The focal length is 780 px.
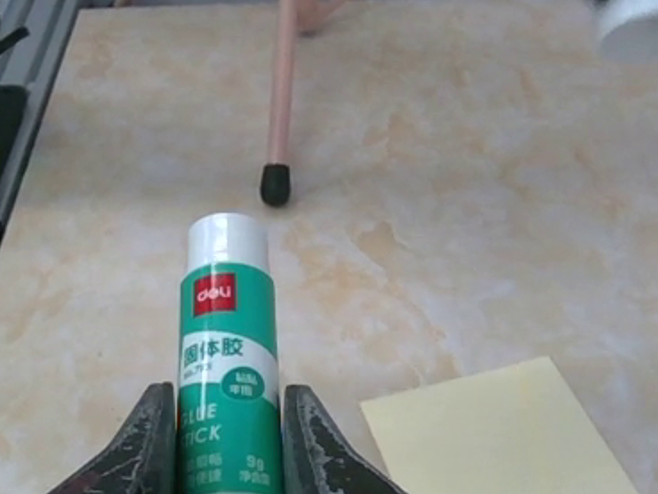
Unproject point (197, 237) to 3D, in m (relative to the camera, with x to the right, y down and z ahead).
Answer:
(-0.027, -0.002, 0.157)

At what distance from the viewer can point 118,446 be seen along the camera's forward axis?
0.107 metres

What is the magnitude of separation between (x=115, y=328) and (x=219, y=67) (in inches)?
11.19

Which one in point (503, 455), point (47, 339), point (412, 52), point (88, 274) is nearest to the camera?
point (503, 455)

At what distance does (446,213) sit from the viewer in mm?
514

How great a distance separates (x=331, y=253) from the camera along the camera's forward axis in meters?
0.485

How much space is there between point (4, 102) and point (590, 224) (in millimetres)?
436

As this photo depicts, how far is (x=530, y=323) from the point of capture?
0.449 m

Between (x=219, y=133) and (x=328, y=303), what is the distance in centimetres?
18.6

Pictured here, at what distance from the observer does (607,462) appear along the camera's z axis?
384mm

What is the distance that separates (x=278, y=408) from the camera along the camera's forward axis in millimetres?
138

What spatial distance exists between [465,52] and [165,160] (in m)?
0.272

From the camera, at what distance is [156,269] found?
0.470m

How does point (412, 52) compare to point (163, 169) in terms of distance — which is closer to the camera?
point (163, 169)

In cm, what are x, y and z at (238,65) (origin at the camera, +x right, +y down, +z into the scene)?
(-7.6, -14.9, 64.4)

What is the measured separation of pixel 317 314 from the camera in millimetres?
448

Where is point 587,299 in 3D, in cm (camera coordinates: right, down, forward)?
(14.9, 3.1, 46.3)

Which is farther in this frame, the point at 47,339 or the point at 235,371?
the point at 47,339

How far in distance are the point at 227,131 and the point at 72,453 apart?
281 mm

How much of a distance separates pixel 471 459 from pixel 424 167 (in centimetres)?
23.1

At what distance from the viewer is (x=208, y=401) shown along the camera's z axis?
13.2 centimetres

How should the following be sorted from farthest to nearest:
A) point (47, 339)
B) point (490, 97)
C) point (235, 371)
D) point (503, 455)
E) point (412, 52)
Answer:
1. point (412, 52)
2. point (490, 97)
3. point (47, 339)
4. point (503, 455)
5. point (235, 371)

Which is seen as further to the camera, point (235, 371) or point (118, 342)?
point (118, 342)
